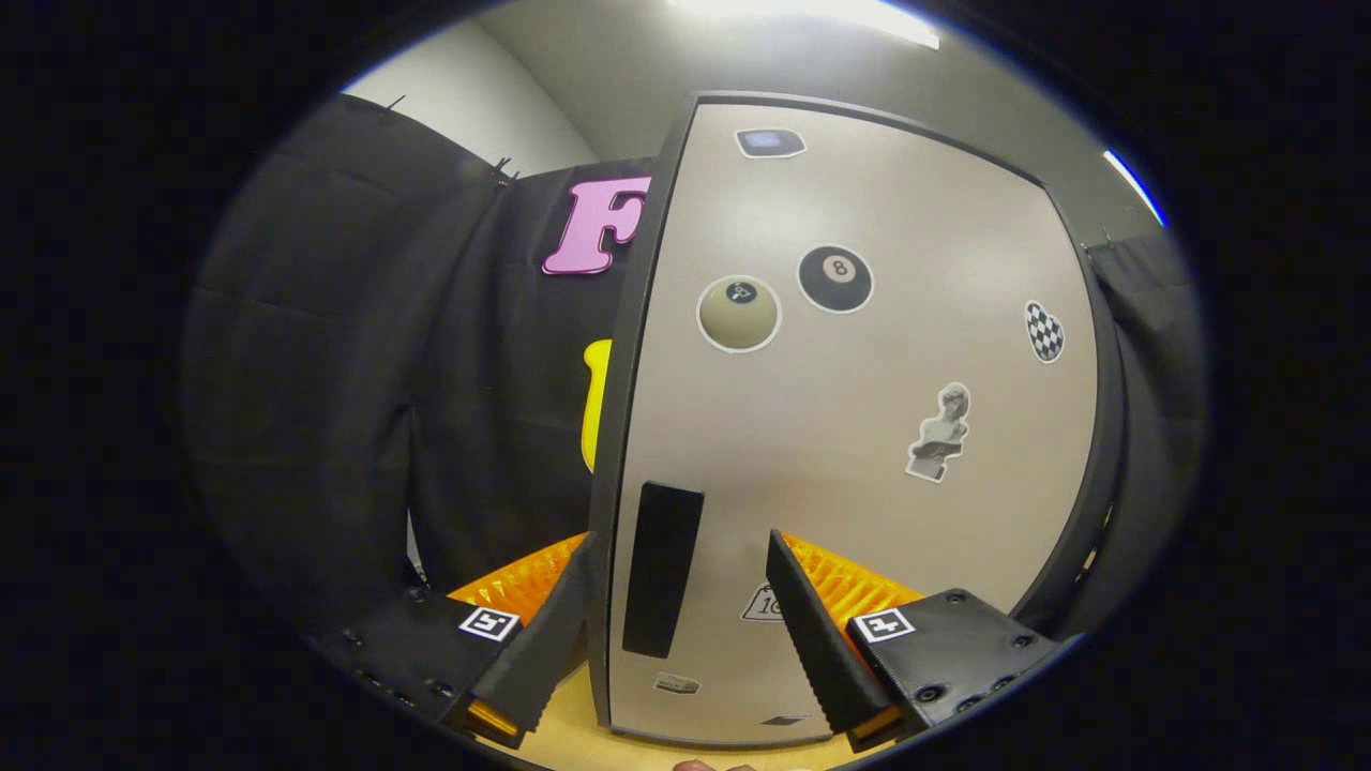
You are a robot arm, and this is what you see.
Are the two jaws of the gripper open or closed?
Open
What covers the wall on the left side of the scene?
Black fabric curtains
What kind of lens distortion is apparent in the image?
Strong fisheye distortion
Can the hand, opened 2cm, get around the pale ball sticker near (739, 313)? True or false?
False.
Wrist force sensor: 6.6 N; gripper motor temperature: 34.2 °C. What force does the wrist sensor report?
6.6 N
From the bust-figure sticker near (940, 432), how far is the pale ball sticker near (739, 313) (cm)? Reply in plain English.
Estimated: 13.5cm.
